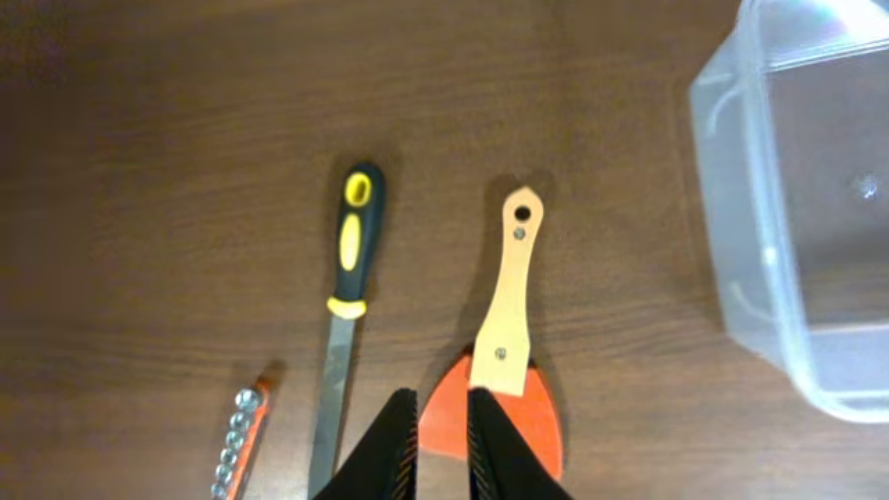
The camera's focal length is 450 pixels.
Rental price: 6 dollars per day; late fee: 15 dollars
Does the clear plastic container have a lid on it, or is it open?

It is open, with no lid on it.

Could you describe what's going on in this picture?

A few hand tools lie on a brown wooden surface, seen from above, including a file with a black and yellow handle and a tool with a pale handle and a flat orange-red end. A clear plastic container sits at the right, and a reddish strip holding a row of shiny round pieces is at the lower left. Dark gripper fingers poke in from the bottom edge.

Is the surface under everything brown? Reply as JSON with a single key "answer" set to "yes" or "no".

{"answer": "yes"}

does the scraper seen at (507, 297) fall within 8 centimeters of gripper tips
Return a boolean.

false

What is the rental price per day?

6 dollars

